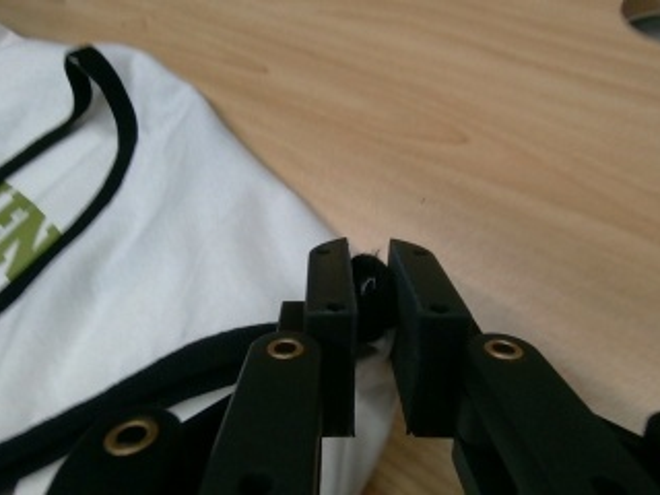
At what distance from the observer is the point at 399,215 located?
0.489 ft

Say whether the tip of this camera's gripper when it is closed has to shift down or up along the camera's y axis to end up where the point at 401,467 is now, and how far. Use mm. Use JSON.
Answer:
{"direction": "down", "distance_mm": 42}

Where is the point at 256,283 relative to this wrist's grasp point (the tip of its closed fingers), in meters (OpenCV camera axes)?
(-0.029, 0.004, 0.019)

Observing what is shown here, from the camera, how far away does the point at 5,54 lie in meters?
0.225

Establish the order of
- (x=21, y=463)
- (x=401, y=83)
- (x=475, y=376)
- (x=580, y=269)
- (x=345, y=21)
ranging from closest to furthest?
(x=475, y=376) → (x=21, y=463) → (x=580, y=269) → (x=401, y=83) → (x=345, y=21)

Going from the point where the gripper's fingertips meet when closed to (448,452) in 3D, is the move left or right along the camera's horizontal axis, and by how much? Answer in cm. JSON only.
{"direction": "right", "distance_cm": 2.1}

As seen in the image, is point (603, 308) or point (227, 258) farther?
point (227, 258)

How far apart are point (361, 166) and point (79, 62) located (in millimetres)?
126

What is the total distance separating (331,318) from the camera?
0.072 metres

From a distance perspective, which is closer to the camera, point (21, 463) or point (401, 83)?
point (21, 463)

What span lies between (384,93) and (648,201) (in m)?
0.100

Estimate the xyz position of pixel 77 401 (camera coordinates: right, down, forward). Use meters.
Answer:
(-0.074, 0.045, 0.129)

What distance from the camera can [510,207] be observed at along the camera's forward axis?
0.143 meters

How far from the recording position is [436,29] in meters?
0.199

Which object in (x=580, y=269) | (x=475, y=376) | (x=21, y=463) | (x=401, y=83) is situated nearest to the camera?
(x=475, y=376)

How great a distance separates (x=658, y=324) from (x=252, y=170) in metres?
0.134

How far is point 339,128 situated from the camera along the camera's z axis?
17.6cm

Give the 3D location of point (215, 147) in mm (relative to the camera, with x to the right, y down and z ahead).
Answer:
(-45, -40, 177)

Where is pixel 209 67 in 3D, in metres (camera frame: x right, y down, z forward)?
(-0.058, -0.087, 0.214)

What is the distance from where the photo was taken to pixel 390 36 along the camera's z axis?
202mm

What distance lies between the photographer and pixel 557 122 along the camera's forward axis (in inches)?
6.24

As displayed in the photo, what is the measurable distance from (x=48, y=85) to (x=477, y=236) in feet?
0.675

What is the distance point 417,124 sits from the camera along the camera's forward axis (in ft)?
0.557

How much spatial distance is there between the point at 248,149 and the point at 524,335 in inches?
4.74

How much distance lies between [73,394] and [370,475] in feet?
0.306

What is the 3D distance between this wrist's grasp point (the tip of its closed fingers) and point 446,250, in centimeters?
3.9
